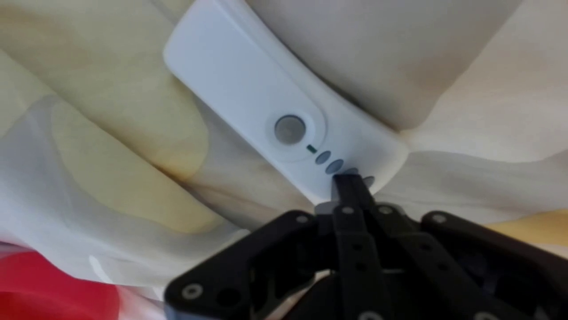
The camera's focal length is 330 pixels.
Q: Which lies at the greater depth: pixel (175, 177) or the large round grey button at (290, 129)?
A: pixel (175, 177)
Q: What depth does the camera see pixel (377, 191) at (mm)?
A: 191 millimeters
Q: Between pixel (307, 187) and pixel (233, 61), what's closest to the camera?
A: pixel (233, 61)
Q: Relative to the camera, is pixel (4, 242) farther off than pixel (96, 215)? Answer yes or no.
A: yes
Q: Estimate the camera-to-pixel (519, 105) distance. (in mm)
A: 152 millimeters
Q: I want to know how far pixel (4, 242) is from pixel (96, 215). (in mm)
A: 118 millimeters
